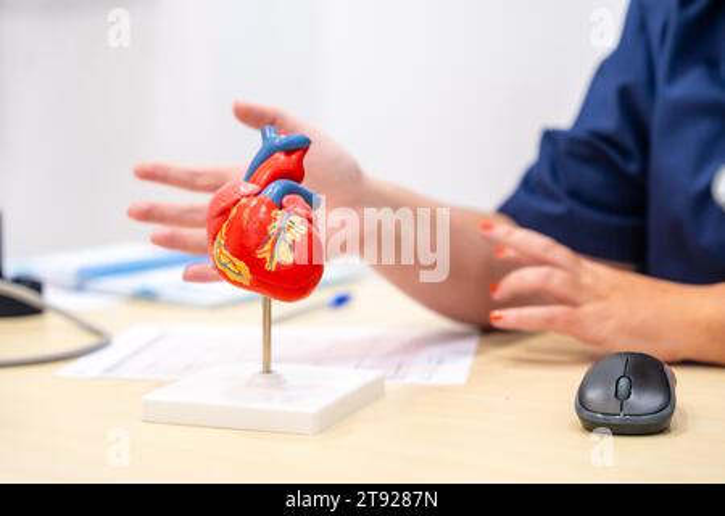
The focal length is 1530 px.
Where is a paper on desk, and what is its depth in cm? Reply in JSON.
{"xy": [287, 349], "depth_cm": 116.0}
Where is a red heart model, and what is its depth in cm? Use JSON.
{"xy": [268, 224], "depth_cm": 90.9}
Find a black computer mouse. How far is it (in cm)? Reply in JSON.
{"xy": [627, 395], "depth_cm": 89.9}
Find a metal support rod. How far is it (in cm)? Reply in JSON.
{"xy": [266, 334], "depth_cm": 97.8}
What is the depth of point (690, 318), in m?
1.081
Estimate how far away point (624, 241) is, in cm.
136.3
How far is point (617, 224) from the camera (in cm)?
135.0
